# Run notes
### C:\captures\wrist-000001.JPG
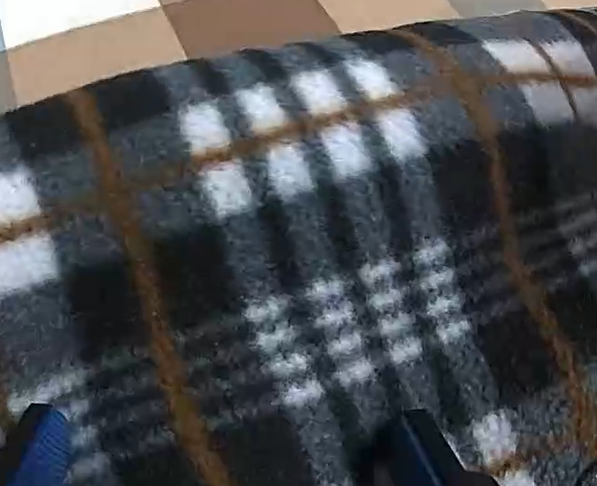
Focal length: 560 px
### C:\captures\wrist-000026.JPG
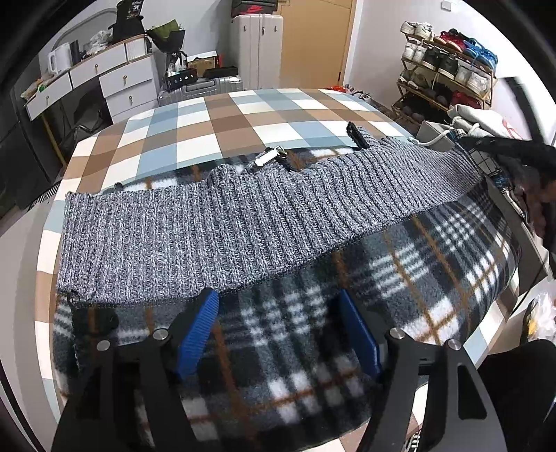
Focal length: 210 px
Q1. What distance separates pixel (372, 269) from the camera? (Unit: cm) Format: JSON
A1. {"answer_cm": 12.9}

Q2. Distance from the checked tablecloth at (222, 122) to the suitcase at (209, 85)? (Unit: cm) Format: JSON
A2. {"answer_cm": 75.3}

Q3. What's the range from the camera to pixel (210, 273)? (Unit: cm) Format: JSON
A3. {"answer_cm": 11.7}

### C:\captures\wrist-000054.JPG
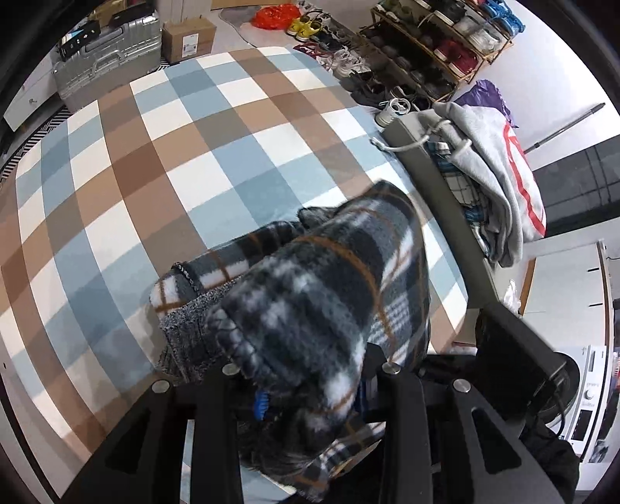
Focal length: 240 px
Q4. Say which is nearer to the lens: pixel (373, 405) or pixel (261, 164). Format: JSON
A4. {"answer": "pixel (373, 405)"}

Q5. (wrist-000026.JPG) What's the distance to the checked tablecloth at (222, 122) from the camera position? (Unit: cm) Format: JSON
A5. {"answer_cm": 33.1}

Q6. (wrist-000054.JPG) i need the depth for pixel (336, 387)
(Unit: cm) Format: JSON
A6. {"answer_cm": 7.9}

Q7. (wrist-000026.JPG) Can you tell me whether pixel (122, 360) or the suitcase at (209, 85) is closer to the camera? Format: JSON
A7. {"answer": "pixel (122, 360)"}

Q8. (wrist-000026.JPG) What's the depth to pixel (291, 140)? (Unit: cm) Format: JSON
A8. {"answer_cm": 30.0}

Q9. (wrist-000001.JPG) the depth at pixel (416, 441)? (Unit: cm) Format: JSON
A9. {"answer_cm": 10.0}

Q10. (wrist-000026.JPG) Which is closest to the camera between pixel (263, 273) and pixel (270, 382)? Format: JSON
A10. {"answer": "pixel (270, 382)"}

